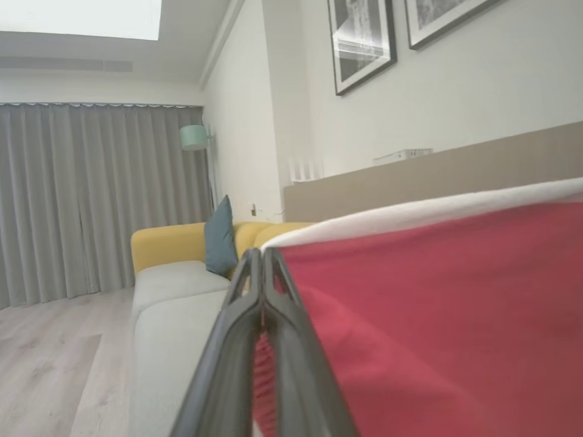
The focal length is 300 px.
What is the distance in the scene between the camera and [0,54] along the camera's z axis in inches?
95.86

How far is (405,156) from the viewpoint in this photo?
1113 mm

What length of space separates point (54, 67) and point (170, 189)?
5.606 feet

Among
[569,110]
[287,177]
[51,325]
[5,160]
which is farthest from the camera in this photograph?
[5,160]

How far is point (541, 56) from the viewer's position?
3.061ft

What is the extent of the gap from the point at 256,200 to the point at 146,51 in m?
2.010

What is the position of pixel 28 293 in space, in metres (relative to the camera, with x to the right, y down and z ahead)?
(-2.741, 0.779, 2.731)

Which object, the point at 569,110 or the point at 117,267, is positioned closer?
the point at 569,110

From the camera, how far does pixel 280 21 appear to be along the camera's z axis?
6.358 ft

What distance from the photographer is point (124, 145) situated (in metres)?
3.257

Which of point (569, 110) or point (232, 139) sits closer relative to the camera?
point (569, 110)

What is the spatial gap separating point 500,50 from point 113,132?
11.501ft

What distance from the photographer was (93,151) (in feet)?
10.175

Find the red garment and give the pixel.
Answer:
[467,315]

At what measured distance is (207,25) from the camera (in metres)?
2.651

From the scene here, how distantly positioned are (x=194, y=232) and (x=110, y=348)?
1179 mm

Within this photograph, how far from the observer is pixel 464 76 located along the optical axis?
1144 millimetres

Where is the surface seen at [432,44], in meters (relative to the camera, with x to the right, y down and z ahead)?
(0.553, -0.688, 1.239)
